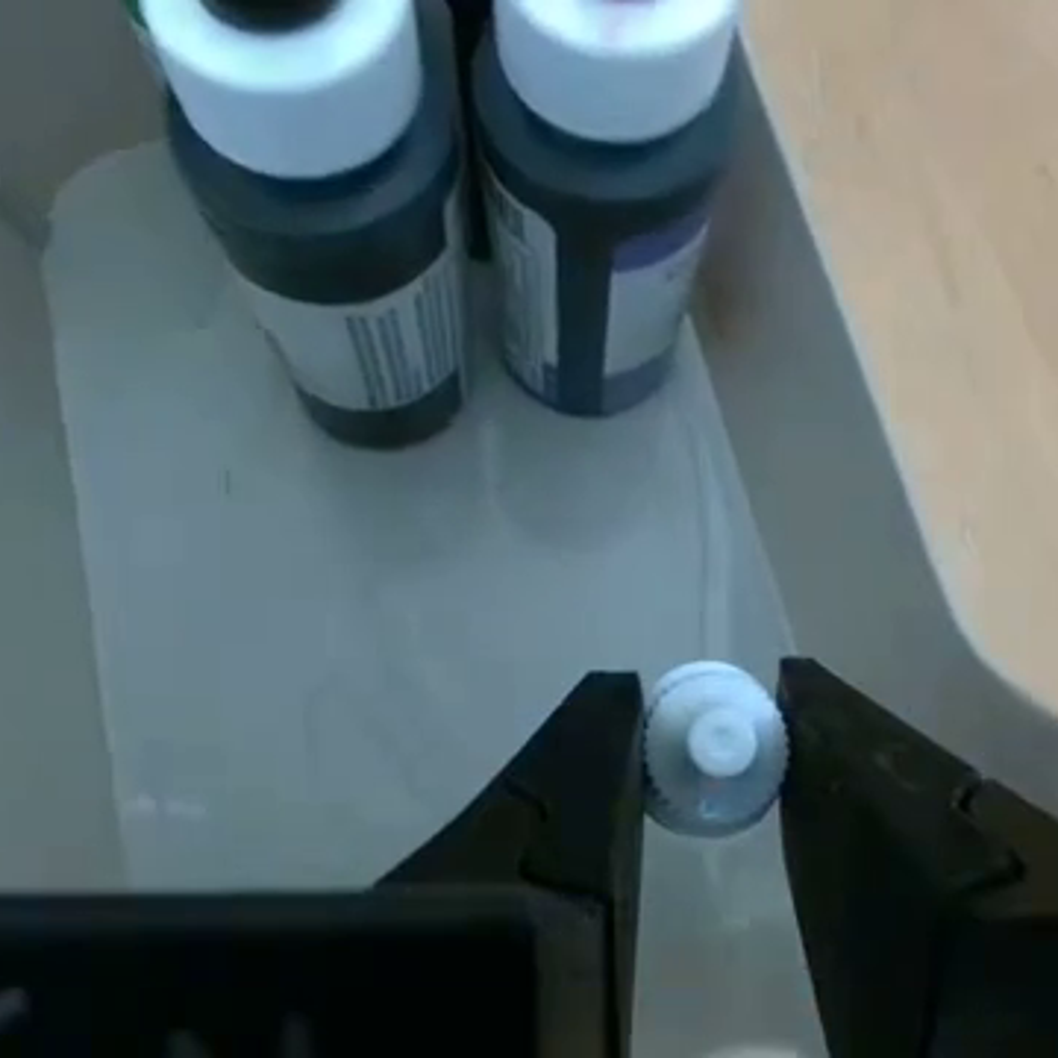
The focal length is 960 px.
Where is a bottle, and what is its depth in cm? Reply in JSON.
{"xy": [603, 77], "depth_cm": 10.4}
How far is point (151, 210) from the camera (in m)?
0.194
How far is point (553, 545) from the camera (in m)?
0.184
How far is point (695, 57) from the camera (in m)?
0.105
